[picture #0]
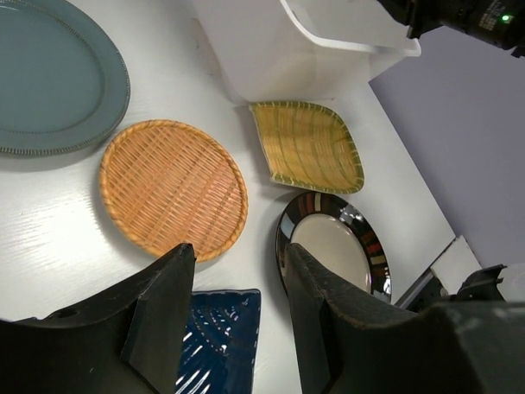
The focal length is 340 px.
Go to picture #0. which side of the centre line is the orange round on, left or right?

left

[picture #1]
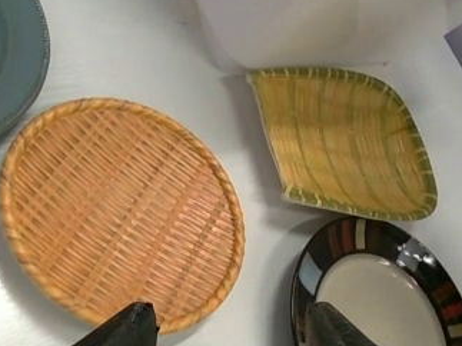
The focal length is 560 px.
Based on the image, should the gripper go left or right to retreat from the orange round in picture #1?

right

